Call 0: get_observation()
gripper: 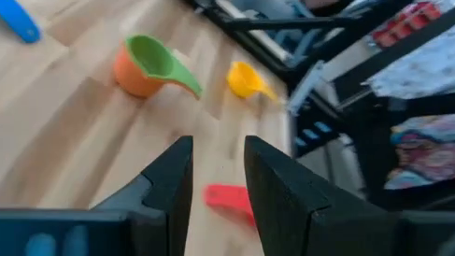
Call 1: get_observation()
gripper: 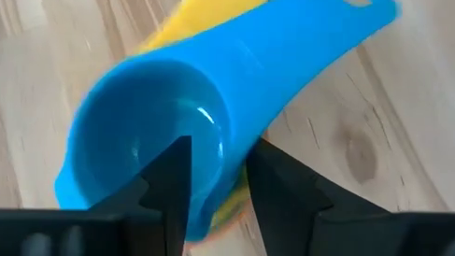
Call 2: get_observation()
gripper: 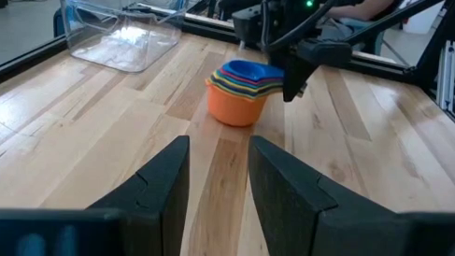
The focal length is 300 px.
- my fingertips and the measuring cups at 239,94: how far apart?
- 11 inches
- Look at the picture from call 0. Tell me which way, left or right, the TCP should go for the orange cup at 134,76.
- left
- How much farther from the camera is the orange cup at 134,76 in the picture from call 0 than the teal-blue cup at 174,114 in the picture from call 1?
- 12 inches
